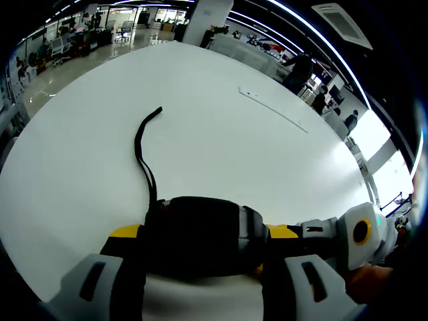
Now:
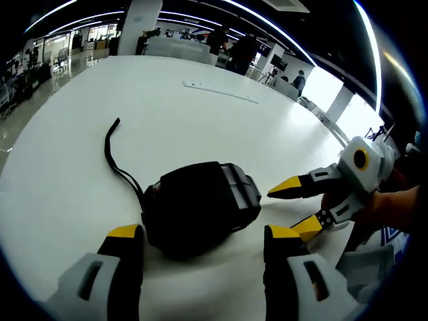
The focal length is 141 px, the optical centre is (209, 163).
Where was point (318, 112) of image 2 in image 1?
[360, 158]
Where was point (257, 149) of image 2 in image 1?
[289, 183]
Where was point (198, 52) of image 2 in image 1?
[262, 61]
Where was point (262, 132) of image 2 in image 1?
[300, 166]
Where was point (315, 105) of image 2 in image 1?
[359, 151]
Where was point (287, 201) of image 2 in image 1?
hidden
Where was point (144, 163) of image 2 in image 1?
[170, 161]
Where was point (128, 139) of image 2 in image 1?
[163, 131]
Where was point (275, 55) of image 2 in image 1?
[334, 85]
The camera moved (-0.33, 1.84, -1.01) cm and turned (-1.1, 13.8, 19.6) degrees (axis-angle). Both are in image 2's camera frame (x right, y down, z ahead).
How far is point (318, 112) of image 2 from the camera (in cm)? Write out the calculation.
Match in image 1: (360, 158)
Lens distortion: too large to triangulate
Estimated depth ≈ 374.9 cm
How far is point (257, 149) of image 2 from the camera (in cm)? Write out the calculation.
Match in image 1: (289, 183)
Lens distortion: too large to triangulate
Estimated depth ≈ 27.1 cm
